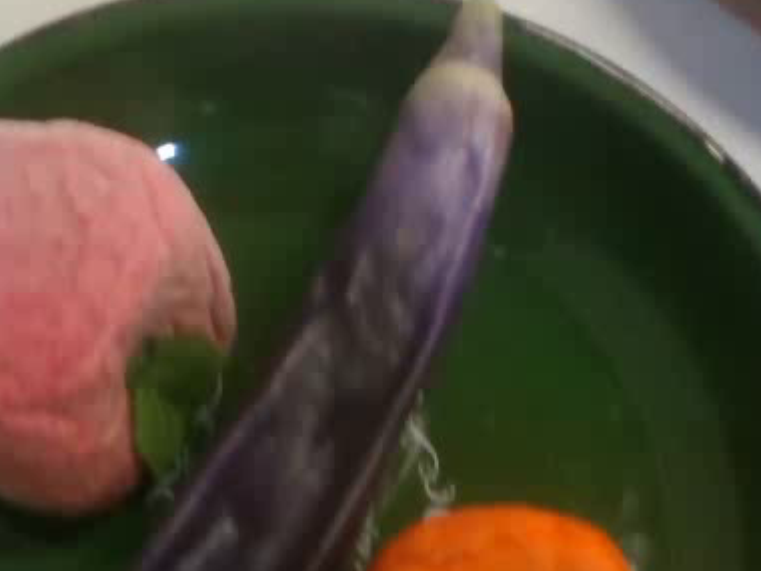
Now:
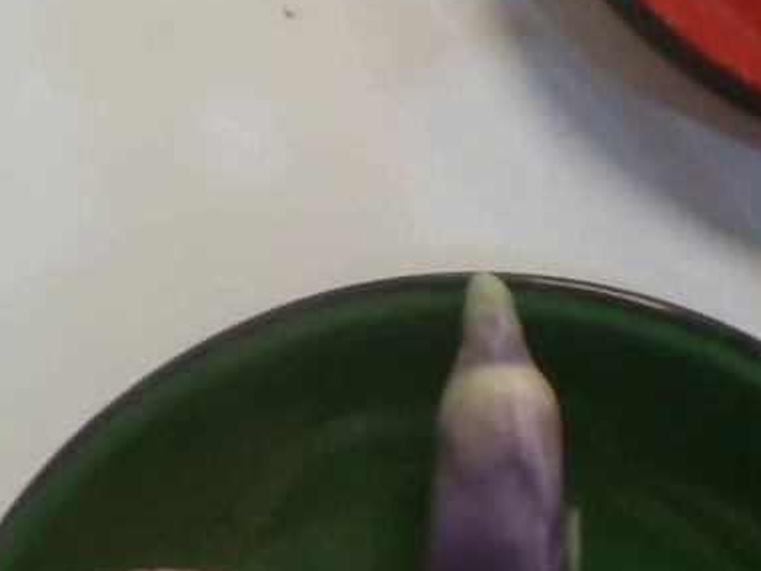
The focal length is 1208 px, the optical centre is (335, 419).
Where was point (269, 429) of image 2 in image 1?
[231, 97]
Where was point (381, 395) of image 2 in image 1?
[345, 101]
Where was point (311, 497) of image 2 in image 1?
[248, 178]
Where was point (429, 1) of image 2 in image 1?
out of view
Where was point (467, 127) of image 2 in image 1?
out of view
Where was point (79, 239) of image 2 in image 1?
out of view
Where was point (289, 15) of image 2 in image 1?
out of view
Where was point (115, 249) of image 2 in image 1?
out of view
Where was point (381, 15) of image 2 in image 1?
out of view
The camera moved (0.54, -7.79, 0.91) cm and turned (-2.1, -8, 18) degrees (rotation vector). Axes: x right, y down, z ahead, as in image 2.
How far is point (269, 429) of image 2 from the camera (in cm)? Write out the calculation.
Match in image 1: (231, 97)
Lens distortion: small
Corrected for the turn = (231, 97) rotated by (2.1, 8, -18) degrees = (295, 74)
Shift in y = 74 − 429 = -355 px
Pixels from centre = 74 − 419 = -345 px
Depth = (focal length × move down − pixels from centre × move ahead) ÷ shift = (1208 × (-7.79) − (-345) × 0.91) ÷ (-355) = (-9410.32 − (-313.95)) ÷ (-355) = -9096.37 ÷ (-355) = 25.6 cm
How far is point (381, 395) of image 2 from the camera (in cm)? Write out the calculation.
Match in image 1: (345, 101)
Lens distortion: small
Corrected for the turn = (345, 101) rotated by (2.1, 8, -18) degrees = (405, 38)
Shift in y = 38 − 395 = -357 px
Pixels from centre = 38 − 419 = -381 px
Depth = (focal length × move down − pixels from centre × move ahead) ÷ shift = (1208 × (-7.79) − (-381) × 0.91) ÷ (-357) = (-9410.32 − (-346.71)) ÷ (-357) = -9063.61 ÷ (-357) = 25.4 cm
